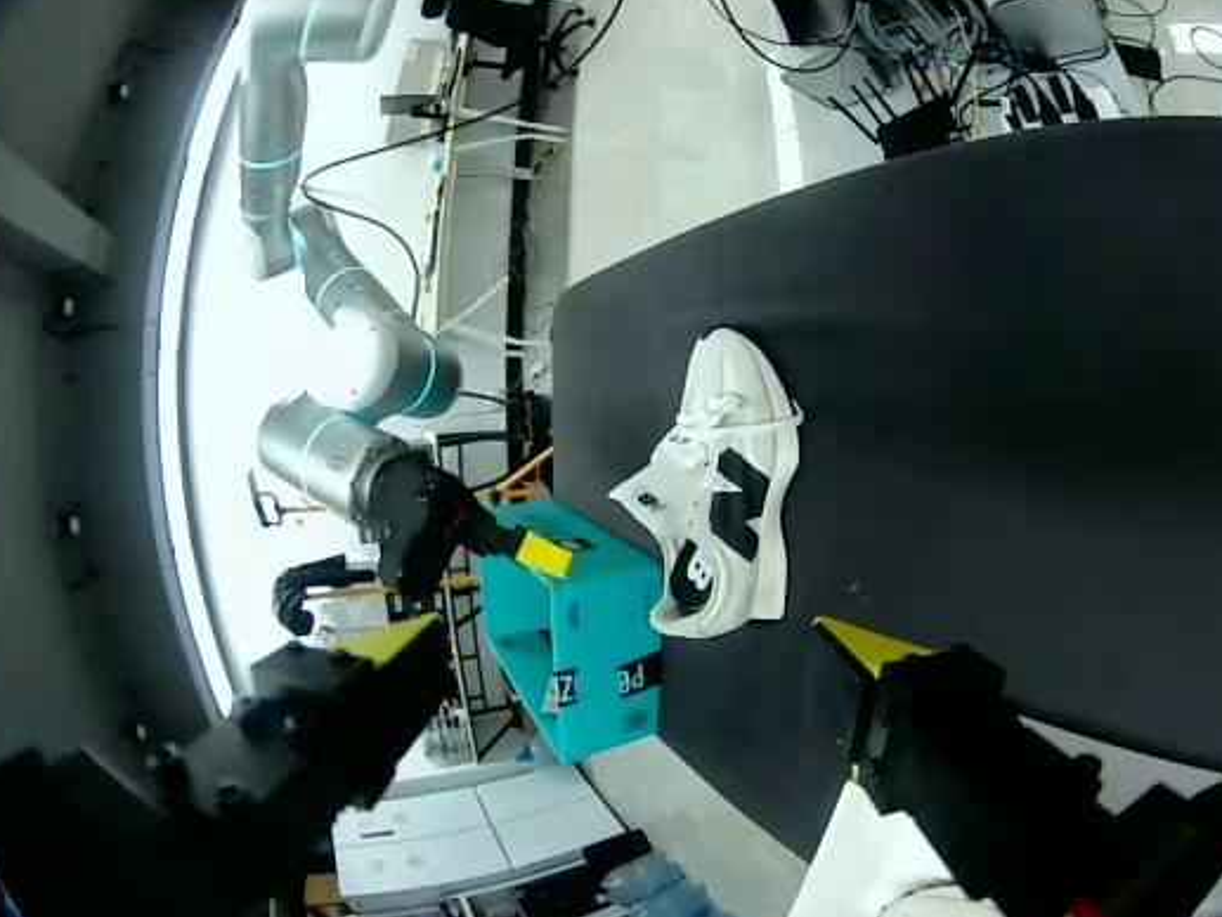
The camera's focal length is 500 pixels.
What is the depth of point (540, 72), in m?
2.792
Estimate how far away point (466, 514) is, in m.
0.387
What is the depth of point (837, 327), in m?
0.378
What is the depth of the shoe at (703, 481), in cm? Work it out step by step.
True size ≈ 28.1 cm
Edges: (689, 637), (717, 329)
Size in pixels = sqrt((717 - 689)^2 + (637 - 329)^2) = 309 px
Depth = focal length * true size / size in pixels = 500 * 28.1 / 309 = 45.5 cm
